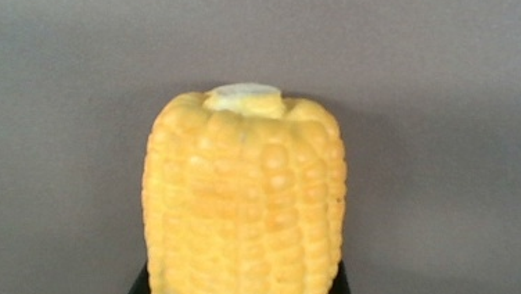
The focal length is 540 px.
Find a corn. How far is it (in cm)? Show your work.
Position in the image: (244, 162)
Endpoints: (148, 255), (340, 255)
Apparent size = 340 - 148 = 192 px
Actual size ≈ 4.7 cm
Distance = focal length · actual size / apparent size = 540 · 4.7 / 192 = 13.2 cm
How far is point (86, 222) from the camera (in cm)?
16.5
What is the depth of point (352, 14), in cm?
15.3
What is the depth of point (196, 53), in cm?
15.7
